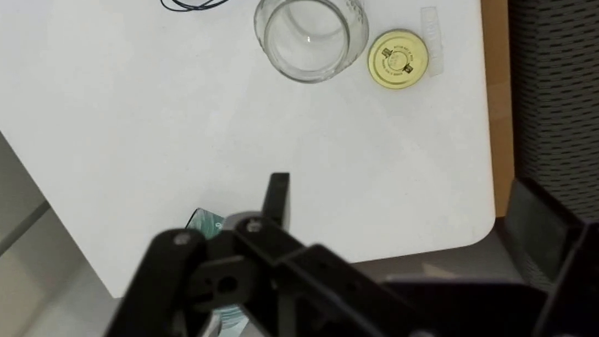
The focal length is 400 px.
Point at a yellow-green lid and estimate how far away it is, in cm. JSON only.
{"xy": [398, 59], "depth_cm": 44.7}
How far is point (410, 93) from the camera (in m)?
0.472
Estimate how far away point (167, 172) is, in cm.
54.4
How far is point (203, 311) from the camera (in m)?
0.110
